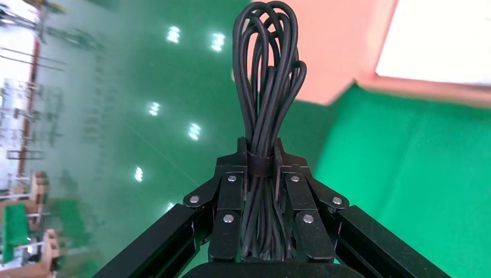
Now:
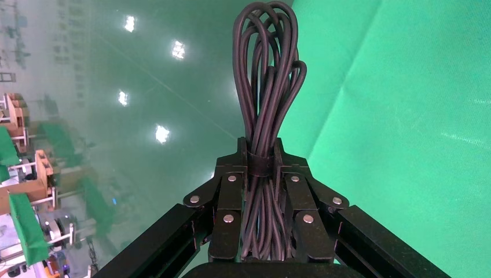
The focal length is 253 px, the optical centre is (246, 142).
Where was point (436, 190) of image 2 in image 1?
out of view
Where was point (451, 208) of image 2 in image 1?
out of view
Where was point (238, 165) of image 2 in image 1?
on the gripper
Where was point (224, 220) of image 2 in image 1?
on the gripper
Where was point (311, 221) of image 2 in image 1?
on the gripper
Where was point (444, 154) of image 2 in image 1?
out of view
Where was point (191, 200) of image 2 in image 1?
on the gripper
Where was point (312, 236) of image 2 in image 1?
on the gripper
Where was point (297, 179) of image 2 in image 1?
on the gripper
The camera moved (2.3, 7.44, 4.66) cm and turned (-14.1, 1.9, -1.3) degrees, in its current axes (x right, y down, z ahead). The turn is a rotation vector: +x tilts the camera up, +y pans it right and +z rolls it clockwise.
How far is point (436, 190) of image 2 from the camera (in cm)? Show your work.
Same point in image 1: out of view, so can't triangulate
Estimated depth ≈ 28.5 cm
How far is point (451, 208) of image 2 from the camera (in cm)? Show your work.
Same point in image 1: out of view, so can't triangulate
Estimated depth ≈ 28.0 cm
